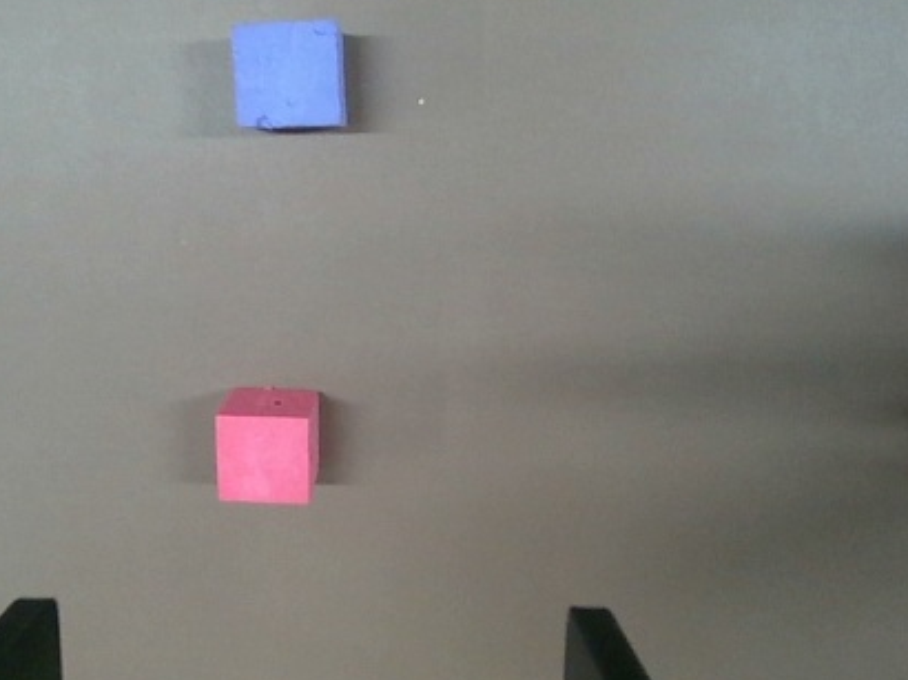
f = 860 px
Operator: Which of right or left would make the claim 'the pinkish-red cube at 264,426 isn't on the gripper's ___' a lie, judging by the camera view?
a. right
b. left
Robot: b
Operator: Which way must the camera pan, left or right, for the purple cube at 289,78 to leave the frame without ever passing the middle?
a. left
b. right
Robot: b
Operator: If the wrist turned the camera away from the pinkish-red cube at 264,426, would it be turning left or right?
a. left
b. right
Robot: b
